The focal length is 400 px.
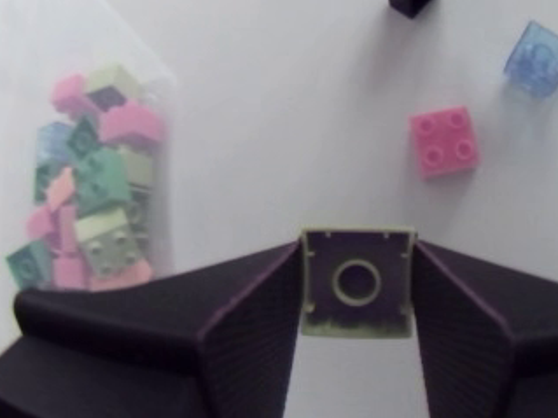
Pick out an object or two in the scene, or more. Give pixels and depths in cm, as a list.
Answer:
- pink brick (443, 140): 18.3 cm
- blue brick (539, 56): 16.5 cm

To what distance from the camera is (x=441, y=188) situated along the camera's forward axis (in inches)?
7.89

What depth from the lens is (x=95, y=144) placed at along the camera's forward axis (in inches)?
7.47

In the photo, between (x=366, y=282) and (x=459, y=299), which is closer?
(x=459, y=299)

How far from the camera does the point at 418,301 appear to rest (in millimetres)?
99

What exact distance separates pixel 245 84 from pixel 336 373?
18.5 cm

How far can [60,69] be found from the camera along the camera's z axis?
0.15m

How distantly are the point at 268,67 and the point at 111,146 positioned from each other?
0.11 m

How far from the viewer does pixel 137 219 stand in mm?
231

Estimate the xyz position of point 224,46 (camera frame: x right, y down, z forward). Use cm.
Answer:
(-4.1, -11.0, 25.8)

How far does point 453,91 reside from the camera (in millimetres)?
201

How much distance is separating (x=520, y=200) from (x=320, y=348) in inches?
5.43

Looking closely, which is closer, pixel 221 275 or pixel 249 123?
pixel 221 275

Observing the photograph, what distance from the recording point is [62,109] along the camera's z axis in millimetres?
160

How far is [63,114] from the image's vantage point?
16.2cm

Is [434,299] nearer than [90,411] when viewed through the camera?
No

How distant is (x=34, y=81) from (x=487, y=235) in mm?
229

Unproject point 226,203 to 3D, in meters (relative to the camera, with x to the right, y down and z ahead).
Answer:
(-0.032, -0.003, 0.244)
